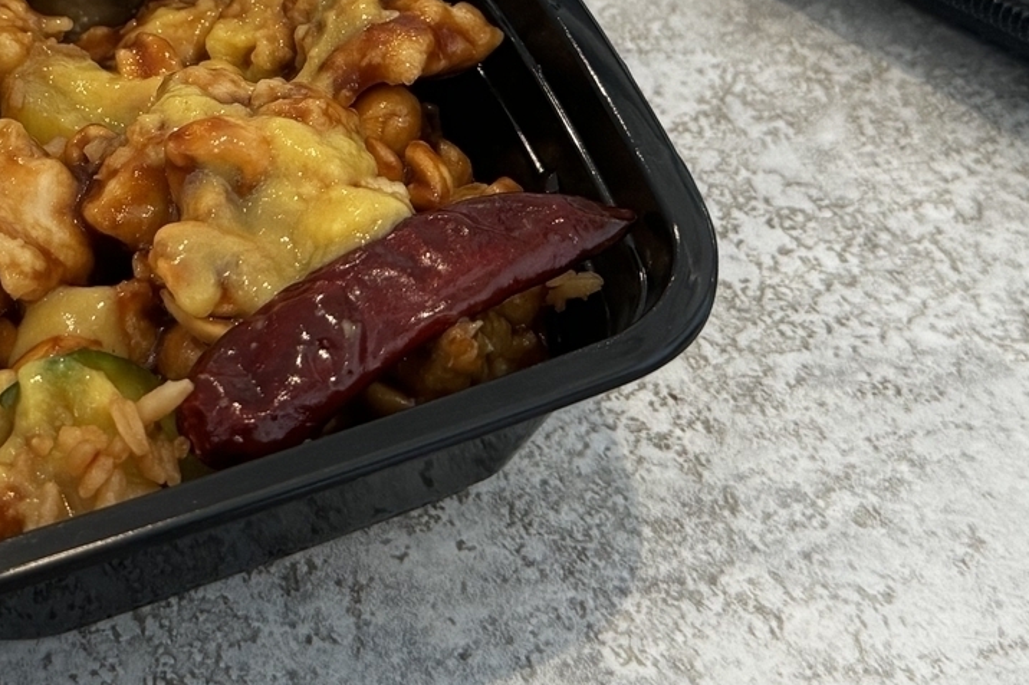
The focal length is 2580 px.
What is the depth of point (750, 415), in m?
0.395
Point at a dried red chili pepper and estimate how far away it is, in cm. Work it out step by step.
Position in the image: (378, 313)
Opposite edges: (181, 421), (589, 200)
Size in the image = sqrt((589 - 181)^2 + (421 - 200)^2) = 464 px
True size: about 6.0 cm
Depth = focal length * true size / size in the image = 2580 * 6.0 / 464 = 33.4 cm
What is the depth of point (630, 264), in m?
0.349
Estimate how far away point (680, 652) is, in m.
0.366
